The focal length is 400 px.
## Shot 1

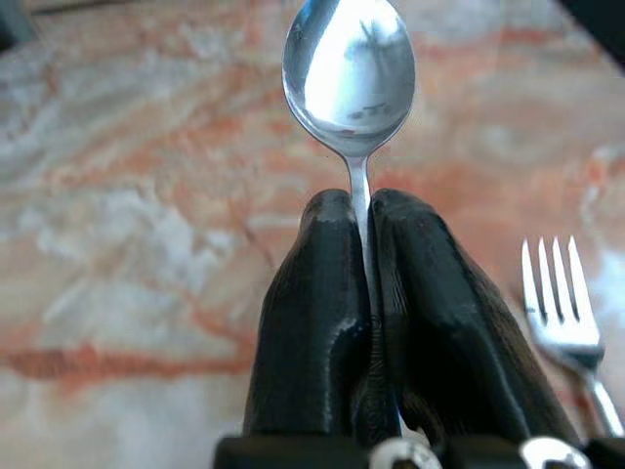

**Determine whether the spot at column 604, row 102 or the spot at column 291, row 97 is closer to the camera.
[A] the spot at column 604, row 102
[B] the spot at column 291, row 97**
B

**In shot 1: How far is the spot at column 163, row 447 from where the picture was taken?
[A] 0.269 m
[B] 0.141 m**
B

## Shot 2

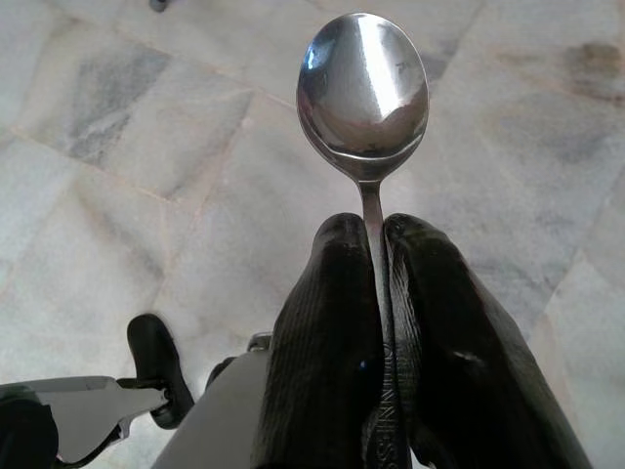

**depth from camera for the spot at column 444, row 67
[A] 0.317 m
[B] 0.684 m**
B

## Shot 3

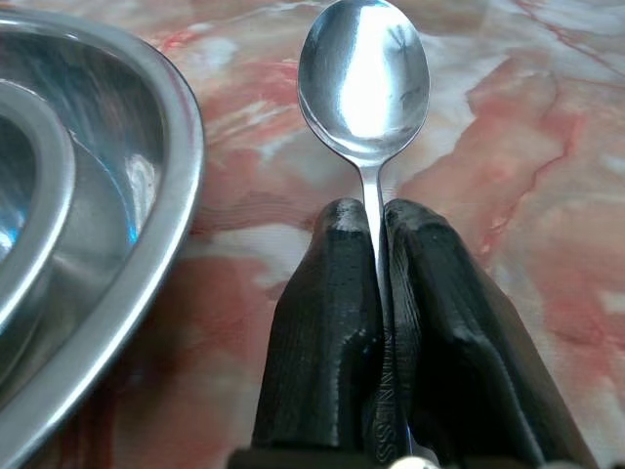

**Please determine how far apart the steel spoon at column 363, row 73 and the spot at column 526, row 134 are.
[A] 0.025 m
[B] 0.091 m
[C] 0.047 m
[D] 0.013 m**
B

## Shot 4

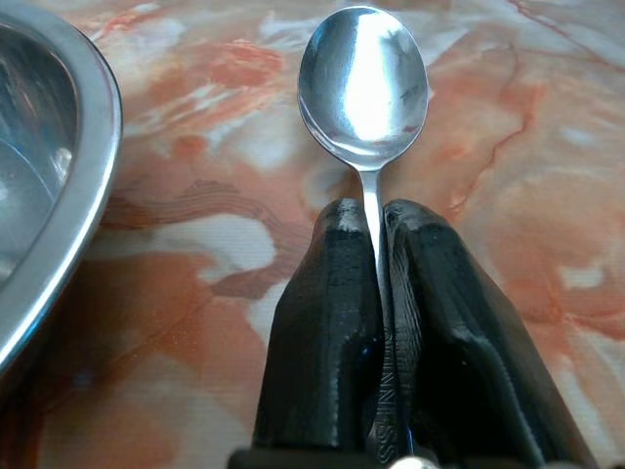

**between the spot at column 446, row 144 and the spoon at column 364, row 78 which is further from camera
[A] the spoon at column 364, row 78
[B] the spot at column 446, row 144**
B

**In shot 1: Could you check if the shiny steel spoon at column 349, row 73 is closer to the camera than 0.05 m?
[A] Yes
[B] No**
B

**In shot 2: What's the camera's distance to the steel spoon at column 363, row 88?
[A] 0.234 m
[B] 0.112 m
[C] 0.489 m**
B

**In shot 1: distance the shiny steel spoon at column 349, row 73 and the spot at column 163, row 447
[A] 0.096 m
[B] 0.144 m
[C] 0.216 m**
B

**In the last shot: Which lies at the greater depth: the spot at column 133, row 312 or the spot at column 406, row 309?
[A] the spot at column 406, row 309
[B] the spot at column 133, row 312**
B

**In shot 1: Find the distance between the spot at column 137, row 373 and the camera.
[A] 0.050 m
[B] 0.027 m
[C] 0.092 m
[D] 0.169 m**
D

